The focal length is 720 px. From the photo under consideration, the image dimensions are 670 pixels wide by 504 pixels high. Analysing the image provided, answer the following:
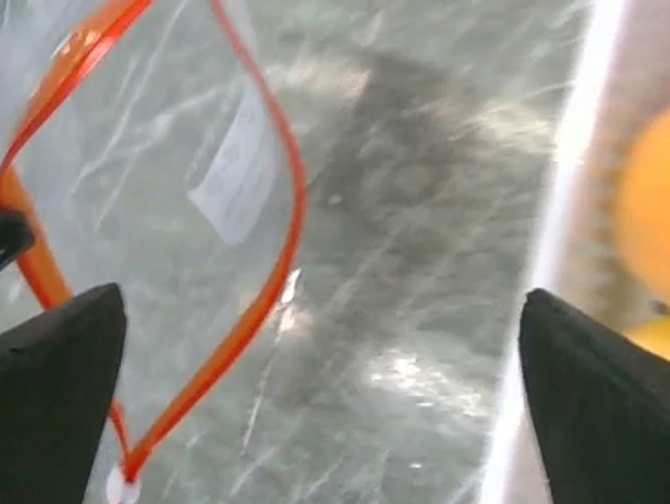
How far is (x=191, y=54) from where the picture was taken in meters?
0.409

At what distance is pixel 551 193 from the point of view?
9.36 inches

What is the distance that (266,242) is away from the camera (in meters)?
0.389

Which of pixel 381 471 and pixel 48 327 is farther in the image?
pixel 381 471

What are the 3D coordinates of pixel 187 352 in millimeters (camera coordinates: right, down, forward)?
(-84, 57, 414)

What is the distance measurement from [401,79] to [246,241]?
12.1 centimetres

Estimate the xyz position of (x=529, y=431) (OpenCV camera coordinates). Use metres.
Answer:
(0.068, 0.062, 0.251)

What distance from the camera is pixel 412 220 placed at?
0.352 metres

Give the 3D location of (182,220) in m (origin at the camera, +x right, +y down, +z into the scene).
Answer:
(-0.088, -0.018, 0.414)

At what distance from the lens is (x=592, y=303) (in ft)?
0.901

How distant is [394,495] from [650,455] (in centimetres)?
28.9

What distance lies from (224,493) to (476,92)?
254 mm

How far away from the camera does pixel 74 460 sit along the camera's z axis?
12.6 cm

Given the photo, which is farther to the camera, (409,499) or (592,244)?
(409,499)

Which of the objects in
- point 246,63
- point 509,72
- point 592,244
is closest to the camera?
point 592,244

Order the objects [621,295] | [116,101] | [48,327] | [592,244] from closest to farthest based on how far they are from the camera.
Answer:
[48,327], [592,244], [621,295], [116,101]

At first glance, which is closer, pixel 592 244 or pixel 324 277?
pixel 592 244

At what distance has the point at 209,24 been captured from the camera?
404 millimetres

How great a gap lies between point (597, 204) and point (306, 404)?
0.191 metres

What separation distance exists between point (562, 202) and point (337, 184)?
0.153 metres

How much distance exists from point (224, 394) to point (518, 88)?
0.225 metres

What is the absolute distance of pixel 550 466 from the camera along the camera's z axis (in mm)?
129

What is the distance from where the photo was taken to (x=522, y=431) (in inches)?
9.70
